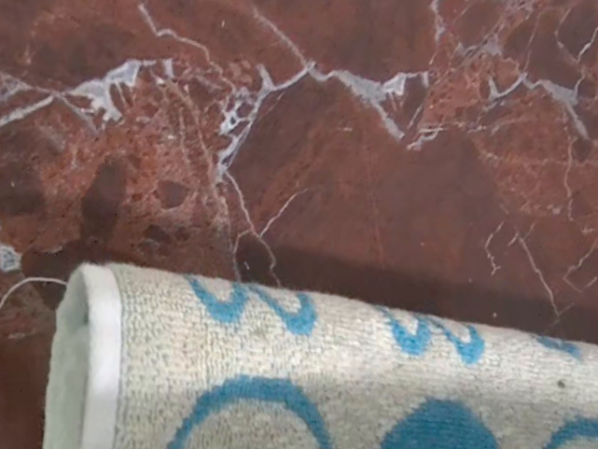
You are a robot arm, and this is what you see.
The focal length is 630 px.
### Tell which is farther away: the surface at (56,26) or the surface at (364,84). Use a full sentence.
For the surface at (56,26) versus the surface at (364,84), the deeper object is the surface at (364,84).

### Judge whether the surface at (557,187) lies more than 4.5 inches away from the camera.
Yes.

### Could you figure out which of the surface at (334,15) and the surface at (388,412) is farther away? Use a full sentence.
Given the surface at (334,15) and the surface at (388,412), the farther one from the lens is the surface at (334,15).

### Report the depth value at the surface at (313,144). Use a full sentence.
The distance between the camera and the surface at (313,144) comes out to 7.5 inches.

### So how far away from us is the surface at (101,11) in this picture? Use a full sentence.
Looking through the camera, the surface at (101,11) is about 6.0 inches away.

